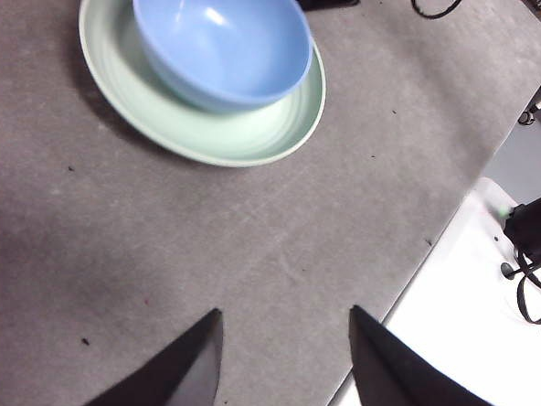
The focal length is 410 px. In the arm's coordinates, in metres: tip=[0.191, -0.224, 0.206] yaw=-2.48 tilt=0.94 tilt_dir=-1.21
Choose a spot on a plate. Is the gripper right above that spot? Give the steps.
Plate: pixel (217, 137)
Where the gripper would land: (184, 397)
Offset right in the picture ≈ -0.001 m
Offset up in the picture ≈ 0.204 m
Picture right, in the arm's axes = (cos(yaw), sin(yaw)) = (cos(-2.48), sin(-2.48)) = (-0.789, -0.614)
Picture up, in the arm's axes = (-sin(yaw), cos(yaw)) = (0.614, -0.789)
Move = offset right * picture right + offset up * picture up = -0.001 * (-0.789, -0.614) + 0.204 * (0.614, -0.789) = (0.126, -0.160) m
Goal = tip + move = (0.191, -0.224) + (0.126, -0.160) = (0.317, -0.384) m
Distance to move = sqrt(0.126^2 + (-0.160)^2) = 0.204 m
Lined up (within 0.02 m)? 0.204 >= 0.02, so no
